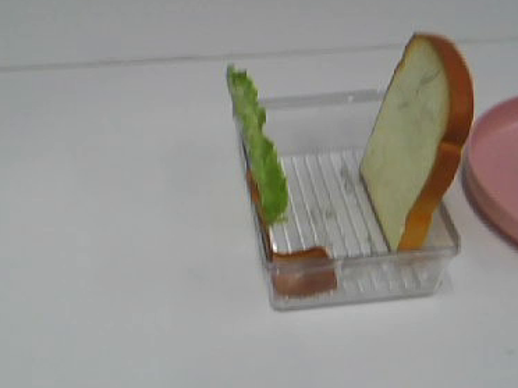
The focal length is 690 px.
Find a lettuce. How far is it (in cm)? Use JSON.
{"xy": [265, 167], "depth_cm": 50.0}
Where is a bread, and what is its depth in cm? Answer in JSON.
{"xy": [424, 121], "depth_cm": 46.2}
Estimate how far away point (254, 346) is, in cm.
46.1
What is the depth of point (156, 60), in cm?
70.3
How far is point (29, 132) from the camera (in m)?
0.619
